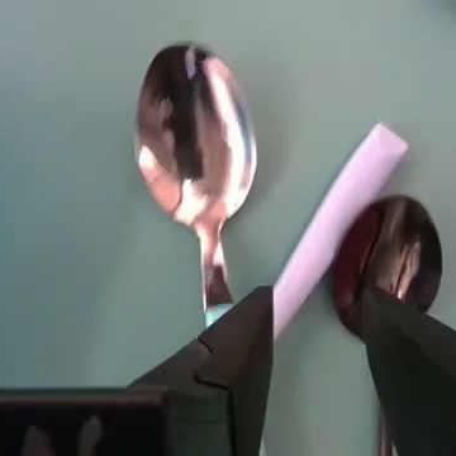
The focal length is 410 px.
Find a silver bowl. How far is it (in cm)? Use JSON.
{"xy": [196, 127], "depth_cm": 13.4}
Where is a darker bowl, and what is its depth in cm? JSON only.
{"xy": [386, 259], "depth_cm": 13.6}
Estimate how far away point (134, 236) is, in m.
0.14
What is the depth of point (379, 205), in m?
0.14
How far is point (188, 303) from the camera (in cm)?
14.2
